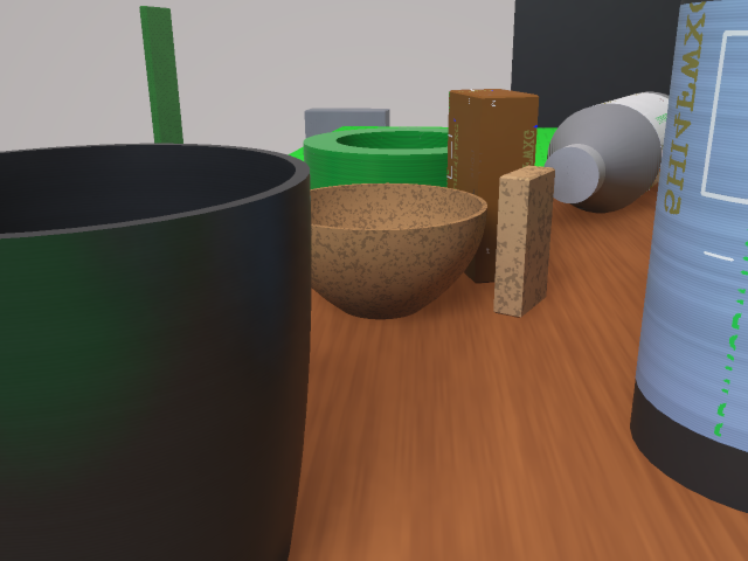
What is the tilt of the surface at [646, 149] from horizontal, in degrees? 73 degrees
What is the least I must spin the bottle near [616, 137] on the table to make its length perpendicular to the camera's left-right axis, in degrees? 32 degrees
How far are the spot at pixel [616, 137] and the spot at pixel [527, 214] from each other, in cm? 16.5 cm
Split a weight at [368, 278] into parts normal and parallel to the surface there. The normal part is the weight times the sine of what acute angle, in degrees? 25 degrees
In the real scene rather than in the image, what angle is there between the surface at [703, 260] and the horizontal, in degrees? 90 degrees
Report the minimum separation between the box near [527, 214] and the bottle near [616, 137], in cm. 10.3 cm
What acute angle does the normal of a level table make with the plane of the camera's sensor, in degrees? 19 degrees
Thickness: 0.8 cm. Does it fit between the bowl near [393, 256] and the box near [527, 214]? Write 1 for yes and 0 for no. 0
